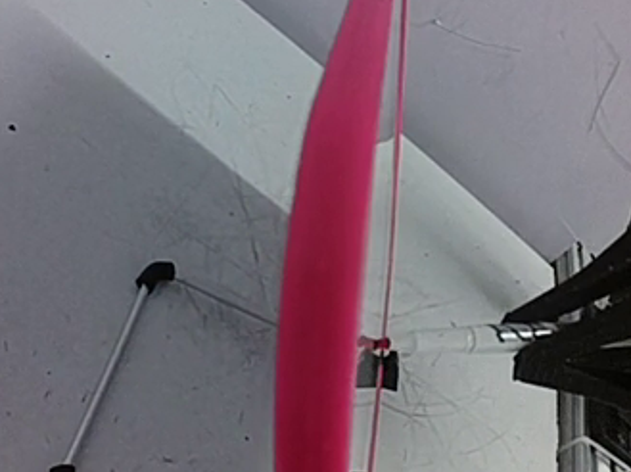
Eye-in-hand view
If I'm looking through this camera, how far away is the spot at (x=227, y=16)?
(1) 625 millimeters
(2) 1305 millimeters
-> (1) 625 millimeters
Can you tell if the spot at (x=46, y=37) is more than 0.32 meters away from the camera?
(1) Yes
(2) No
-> (1) Yes
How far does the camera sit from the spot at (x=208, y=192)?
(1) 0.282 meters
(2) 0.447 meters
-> (2) 0.447 meters
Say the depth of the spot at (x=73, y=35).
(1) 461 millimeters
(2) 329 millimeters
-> (1) 461 millimeters
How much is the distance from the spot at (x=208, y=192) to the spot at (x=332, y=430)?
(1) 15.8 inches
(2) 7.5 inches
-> (1) 15.8 inches
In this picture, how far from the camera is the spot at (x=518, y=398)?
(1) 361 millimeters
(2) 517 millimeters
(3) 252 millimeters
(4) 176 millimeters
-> (2) 517 millimeters
